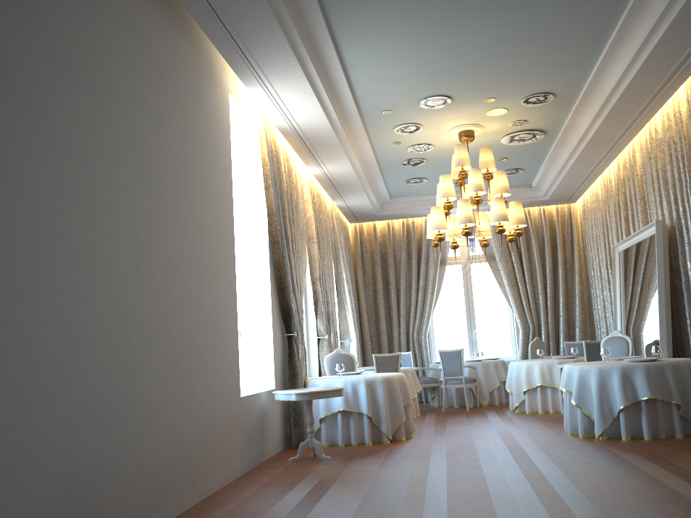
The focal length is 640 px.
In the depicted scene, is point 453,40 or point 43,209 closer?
point 43,209

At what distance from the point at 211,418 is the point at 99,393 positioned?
1920 millimetres

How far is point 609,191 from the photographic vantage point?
11592 mm

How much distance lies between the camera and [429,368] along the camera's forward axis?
40.6 ft

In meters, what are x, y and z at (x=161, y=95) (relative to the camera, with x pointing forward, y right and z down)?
(5.24, -1.50, -1.33)

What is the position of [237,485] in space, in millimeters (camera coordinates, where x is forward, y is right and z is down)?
(5911, -998, 2090)

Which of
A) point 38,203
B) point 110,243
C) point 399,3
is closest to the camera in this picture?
point 38,203

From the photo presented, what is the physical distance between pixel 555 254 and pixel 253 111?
8.52 m

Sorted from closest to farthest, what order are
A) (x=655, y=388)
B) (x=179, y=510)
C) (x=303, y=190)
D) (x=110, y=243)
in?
(x=110, y=243) → (x=179, y=510) → (x=655, y=388) → (x=303, y=190)

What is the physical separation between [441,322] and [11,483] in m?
18.3

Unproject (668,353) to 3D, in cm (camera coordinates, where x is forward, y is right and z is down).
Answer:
(819, 414, 120)

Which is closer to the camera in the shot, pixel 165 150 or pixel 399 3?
pixel 165 150

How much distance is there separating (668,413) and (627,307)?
3.09m

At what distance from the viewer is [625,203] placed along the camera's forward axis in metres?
10.7

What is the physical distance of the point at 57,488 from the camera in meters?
3.44

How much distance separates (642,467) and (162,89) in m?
5.20

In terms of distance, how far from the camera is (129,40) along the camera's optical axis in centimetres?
475

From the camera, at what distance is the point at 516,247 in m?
14.2

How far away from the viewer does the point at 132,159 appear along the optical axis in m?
4.64

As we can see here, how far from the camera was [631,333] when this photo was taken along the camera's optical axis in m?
9.79

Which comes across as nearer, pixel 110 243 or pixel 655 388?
pixel 110 243

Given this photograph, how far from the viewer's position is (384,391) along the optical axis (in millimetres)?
8165

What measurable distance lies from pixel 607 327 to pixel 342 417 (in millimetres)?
6864
